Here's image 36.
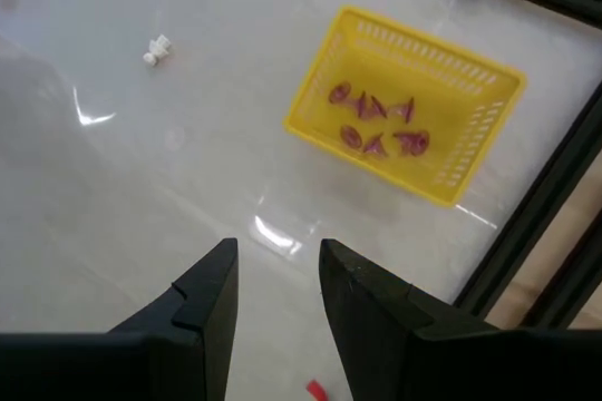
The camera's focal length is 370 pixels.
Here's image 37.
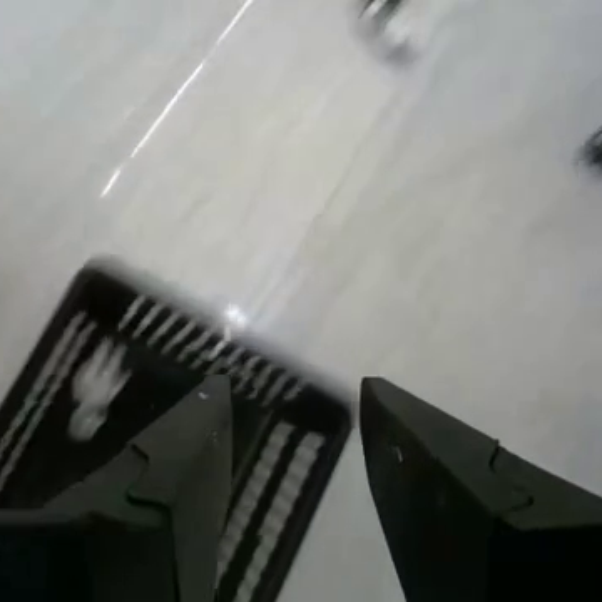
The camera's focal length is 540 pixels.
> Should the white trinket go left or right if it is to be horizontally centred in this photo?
right
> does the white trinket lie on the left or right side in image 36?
left
